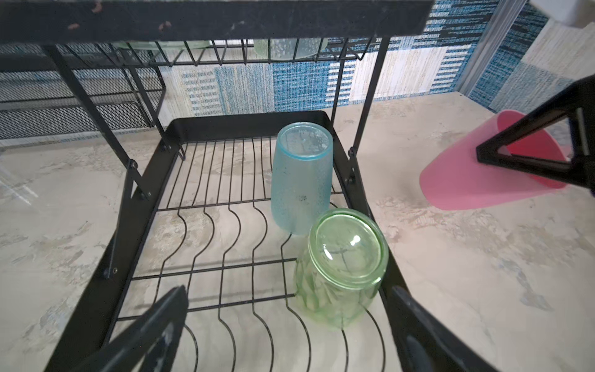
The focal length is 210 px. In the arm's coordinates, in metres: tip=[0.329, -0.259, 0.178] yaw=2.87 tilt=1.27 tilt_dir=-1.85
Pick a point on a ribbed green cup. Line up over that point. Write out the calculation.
Ribbed green cup: pixel (341, 267)
Where the gripper would land: (281, 358)
Offset right in the image ≈ 0.045 m
Offset up in the image ≈ 0.037 m
Image right, in the arm's axes = (cos(yaw), sin(yaw)) = (cos(2.87), sin(2.87)) = (-0.963, 0.268)
Image up, in the arm's axes = (-sin(yaw), cos(yaw)) = (-0.268, -0.963)
Move = offset right × image right + offset up × image up = 0.045 × (-0.963, 0.268) + 0.037 × (-0.268, -0.963) = (-0.053, -0.024) m
Target = tip + move = (0.329, -0.259) + (-0.053, -0.024) = (0.276, -0.283) m
Distance to move = √((-0.053)² + (-0.024)²) = 0.058 m
Lined up already (within 0.02 m)? 0.058 ≥ 0.02, so no
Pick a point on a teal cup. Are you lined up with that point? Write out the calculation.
Teal cup: pixel (301, 180)
Where the gripper would land: (281, 358)
Offset right in the image ≈ 0.019 m
Offset up in the image ≈ 0.119 m
Image right, in the arm's axes = (cos(yaw), sin(yaw)) = (cos(2.87), sin(2.87)) = (-0.963, 0.268)
Image up, in the arm's axes = (-sin(yaw), cos(yaw)) = (-0.268, -0.963)
Move = offset right × image right + offset up × image up = 0.019 × (-0.963, 0.268) + 0.119 × (-0.268, -0.963) = (-0.050, -0.110) m
Target = tip + move = (0.329, -0.259) + (-0.050, -0.110) = (0.279, -0.369) m
Distance to move = √((-0.050)² + (-0.110)²) = 0.121 m
Lined up (within 0.02 m)? 0.121 ≥ 0.02, so no
